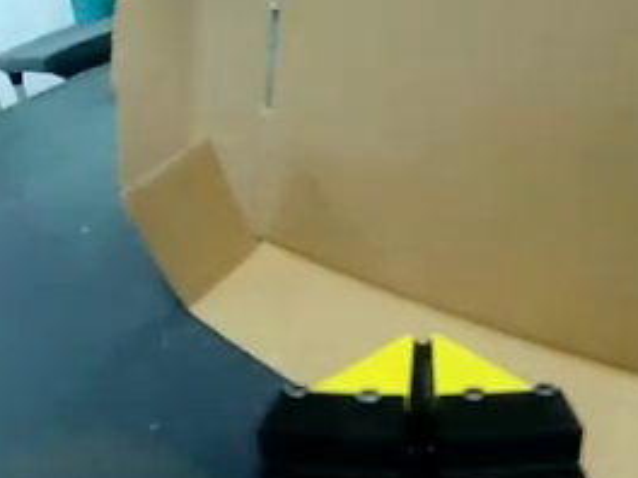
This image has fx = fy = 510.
the panel located at (x=624, y=61) z distance from camera (meters): 0.083
point (x=479, y=442) distance to camera (meters): 0.075
point (x=10, y=254) observed depth (meters): 0.219
